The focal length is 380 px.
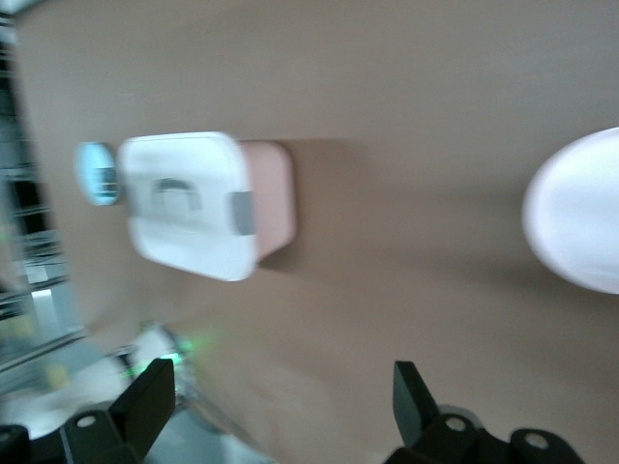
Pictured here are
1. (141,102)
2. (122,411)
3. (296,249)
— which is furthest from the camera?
(141,102)

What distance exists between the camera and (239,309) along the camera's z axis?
2.770ft

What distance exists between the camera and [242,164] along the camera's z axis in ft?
1.683

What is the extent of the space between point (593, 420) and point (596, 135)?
0.356 metres

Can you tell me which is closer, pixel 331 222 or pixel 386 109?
pixel 386 109

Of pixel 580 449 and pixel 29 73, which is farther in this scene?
pixel 29 73

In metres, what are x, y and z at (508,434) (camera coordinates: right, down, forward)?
(0.287, 0.294, 0.541)

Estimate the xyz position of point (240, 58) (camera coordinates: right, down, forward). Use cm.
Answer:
(-12.8, -31.5, 66.9)

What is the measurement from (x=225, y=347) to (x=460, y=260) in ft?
2.026

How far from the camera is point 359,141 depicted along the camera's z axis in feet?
1.881

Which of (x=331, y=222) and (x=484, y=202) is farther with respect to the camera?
(x=331, y=222)

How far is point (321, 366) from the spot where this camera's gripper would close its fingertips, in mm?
608

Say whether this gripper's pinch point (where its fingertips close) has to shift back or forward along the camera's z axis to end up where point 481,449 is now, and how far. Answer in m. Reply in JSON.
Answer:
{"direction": "back", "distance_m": 0.064}

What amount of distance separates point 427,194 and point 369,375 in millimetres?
345

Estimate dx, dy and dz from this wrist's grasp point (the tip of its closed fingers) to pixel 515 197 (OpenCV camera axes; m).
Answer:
(0.267, -0.105, 0.303)

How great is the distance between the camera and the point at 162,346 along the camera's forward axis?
104.7cm

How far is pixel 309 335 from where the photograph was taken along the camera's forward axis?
734 millimetres

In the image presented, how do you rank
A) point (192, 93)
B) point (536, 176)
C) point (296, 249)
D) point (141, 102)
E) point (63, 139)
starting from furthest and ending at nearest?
point (63, 139) → point (141, 102) → point (192, 93) → point (296, 249) → point (536, 176)

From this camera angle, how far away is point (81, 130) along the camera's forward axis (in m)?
1.066

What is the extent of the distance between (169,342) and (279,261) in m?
0.535

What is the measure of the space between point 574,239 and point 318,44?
44.3 centimetres

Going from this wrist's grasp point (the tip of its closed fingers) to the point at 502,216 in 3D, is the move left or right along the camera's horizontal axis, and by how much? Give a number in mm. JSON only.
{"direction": "right", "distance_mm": 257}

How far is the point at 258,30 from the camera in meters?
0.630

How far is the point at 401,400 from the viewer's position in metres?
0.133

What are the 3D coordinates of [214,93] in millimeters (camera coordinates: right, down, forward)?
(-190, -273, 726)

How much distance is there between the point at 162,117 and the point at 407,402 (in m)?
0.864

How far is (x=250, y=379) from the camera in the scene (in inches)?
34.91
